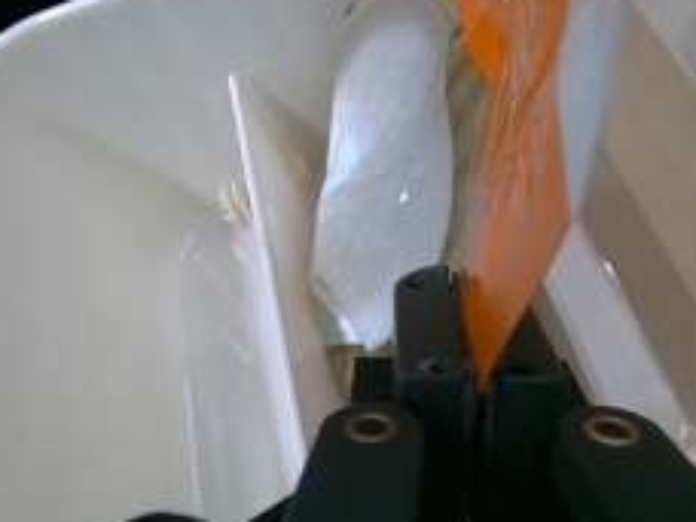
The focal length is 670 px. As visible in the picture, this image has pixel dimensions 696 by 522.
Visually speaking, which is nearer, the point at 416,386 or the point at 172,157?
the point at 416,386

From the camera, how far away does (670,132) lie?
171 millimetres

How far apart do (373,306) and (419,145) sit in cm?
3.7

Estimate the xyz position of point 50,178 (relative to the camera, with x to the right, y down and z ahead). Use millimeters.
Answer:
(-81, -23, 187)

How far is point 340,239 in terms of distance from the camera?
0.505ft

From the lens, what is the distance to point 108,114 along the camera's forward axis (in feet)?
0.646

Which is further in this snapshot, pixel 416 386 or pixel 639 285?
pixel 639 285

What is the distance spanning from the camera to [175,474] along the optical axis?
0.190 metres

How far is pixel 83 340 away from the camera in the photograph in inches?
6.95

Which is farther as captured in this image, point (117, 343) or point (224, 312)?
point (224, 312)

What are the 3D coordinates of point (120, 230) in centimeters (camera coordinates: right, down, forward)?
(-7.0, -0.9, 21.1)

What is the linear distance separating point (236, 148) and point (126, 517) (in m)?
0.115

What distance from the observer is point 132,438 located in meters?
0.179

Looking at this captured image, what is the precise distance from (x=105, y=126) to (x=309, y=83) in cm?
6.1

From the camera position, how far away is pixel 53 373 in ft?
0.519

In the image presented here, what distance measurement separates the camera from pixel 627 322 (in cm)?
18.6

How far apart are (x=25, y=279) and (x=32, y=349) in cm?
1.9

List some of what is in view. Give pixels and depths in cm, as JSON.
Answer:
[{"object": "tray", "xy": [50, 212], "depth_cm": 18.3}]
